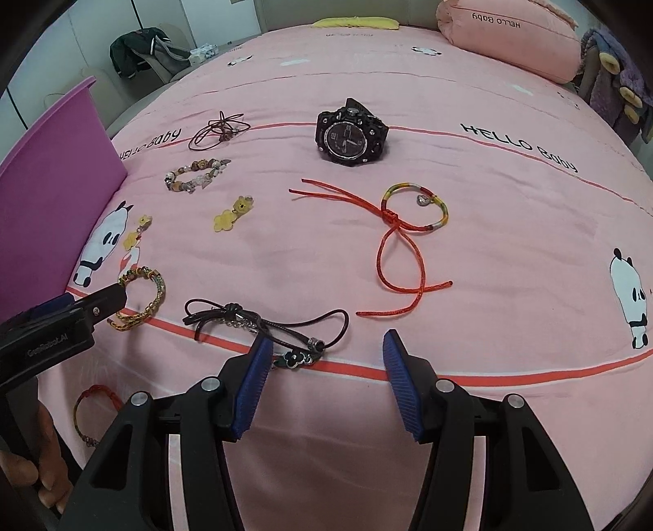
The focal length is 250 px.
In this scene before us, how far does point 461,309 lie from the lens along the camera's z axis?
0.13 meters

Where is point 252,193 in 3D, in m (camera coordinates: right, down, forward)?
(-0.063, -0.071, 0.193)

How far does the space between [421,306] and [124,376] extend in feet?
0.68

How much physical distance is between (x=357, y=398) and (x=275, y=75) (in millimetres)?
561

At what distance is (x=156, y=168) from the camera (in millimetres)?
252

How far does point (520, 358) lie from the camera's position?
106 millimetres

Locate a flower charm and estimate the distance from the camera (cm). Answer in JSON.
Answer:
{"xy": [294, 359], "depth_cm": 12.3}

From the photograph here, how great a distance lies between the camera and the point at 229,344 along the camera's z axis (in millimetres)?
134

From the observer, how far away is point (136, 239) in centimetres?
19.1

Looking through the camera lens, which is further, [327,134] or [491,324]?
[327,134]

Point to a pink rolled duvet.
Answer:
[509, 32]

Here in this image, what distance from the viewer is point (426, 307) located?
0.425 feet

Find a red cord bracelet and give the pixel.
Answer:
[408,228]

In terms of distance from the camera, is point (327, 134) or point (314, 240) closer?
point (314, 240)

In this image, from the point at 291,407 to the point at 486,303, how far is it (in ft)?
0.40

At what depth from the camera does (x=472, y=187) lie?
174 millimetres

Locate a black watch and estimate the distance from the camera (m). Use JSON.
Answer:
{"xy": [349, 133], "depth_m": 0.188}

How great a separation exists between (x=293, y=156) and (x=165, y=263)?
5.85 inches

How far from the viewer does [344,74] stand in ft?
1.11

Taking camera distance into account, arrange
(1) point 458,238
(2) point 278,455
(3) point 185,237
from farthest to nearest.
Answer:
(3) point 185,237 > (1) point 458,238 > (2) point 278,455

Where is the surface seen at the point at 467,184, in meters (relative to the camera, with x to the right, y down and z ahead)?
(0.117, -0.080, 0.177)
